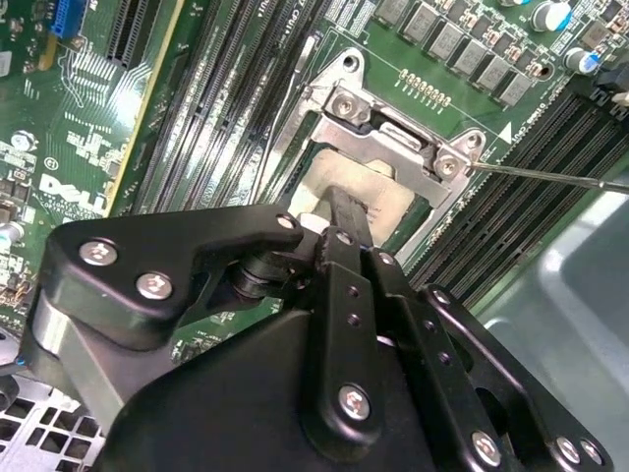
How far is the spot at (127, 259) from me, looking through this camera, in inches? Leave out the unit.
2.9

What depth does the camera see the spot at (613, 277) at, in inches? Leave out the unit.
5.9

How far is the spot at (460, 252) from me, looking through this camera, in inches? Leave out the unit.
6.9

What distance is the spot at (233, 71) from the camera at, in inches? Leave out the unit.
5.3

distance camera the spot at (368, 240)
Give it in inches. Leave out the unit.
5.7

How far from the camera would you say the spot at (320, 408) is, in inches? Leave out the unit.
2.4

